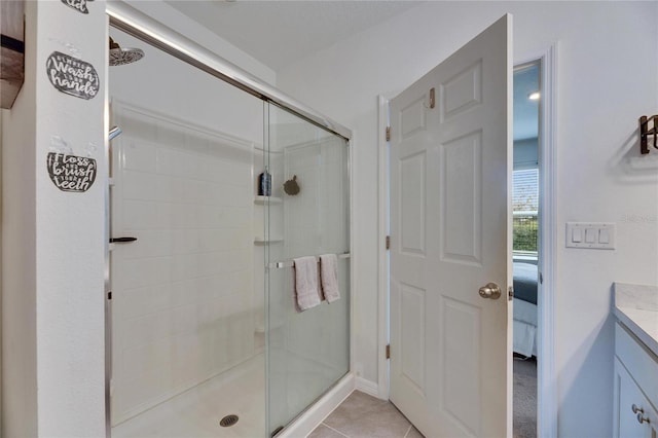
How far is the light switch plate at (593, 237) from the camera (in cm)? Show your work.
Endpoints: (565, 235), (614, 236)
Real span ~ 22.9 cm
Span in the image = sqrt((614 - 565)**2 + (236 - 235)**2) = 49 px
Focal length ~ 280 px
Distance from the camera = focal length * real span / span in the image = 280 * 22.9 / 49 = 130.9 cm
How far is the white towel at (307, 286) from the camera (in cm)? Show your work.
Endpoints: (304, 256), (309, 308)
Real span ~ 30.7 cm
Span in the image = sqrt((309 - 304)**2 + (308 - 256)**2) = 52 px
Distance from the camera = focal length * real span / span in the image = 280 * 30.7 / 52 = 165.3 cm
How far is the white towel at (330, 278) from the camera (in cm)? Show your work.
Endpoints: (327, 253), (331, 302)
Real span ~ 31.3 cm
Span in the image = sqrt((331 - 327)**2 + (302 - 253)**2) = 49 px
Distance from the camera = focal length * real span / span in the image = 280 * 31.3 / 49 = 178.9 cm
